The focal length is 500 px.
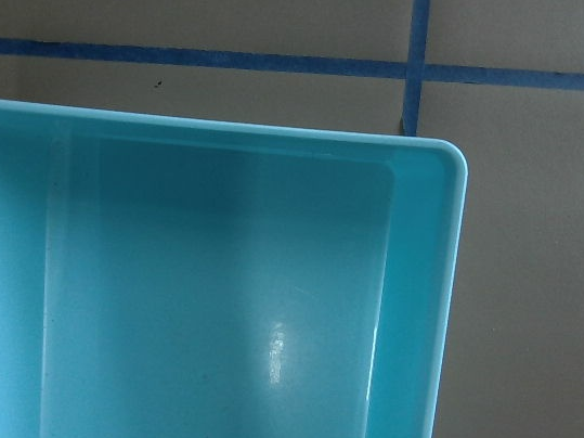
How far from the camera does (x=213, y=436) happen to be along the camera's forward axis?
34.1cm

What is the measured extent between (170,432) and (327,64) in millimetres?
266

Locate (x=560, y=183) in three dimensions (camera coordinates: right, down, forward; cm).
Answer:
(17.3, -2.3, 32.4)

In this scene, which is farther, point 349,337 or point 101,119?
point 349,337

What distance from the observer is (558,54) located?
316 mm

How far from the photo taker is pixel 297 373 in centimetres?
33.6

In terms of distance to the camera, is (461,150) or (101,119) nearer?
(101,119)

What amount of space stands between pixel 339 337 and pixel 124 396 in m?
0.152

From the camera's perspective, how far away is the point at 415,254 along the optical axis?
0.285 metres

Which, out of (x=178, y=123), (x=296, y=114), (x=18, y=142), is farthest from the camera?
(x=296, y=114)

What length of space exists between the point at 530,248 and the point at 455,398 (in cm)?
11.2

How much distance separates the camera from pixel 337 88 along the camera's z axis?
0.319 meters

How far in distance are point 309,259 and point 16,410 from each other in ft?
0.683

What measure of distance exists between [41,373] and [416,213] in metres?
0.266

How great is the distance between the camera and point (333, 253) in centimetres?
32.7

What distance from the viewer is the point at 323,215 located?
1.065 ft

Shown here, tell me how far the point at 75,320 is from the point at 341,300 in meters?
0.178

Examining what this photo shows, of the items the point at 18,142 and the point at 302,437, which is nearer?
the point at 18,142

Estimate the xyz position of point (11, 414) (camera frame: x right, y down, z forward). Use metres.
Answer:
(-0.174, 0.121, 0.307)

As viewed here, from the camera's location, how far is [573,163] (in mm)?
323

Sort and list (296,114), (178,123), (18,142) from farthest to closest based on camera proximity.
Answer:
(296,114) > (18,142) > (178,123)

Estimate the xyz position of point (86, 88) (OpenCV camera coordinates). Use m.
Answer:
(-0.132, -0.084, 0.320)

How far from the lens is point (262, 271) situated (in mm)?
329
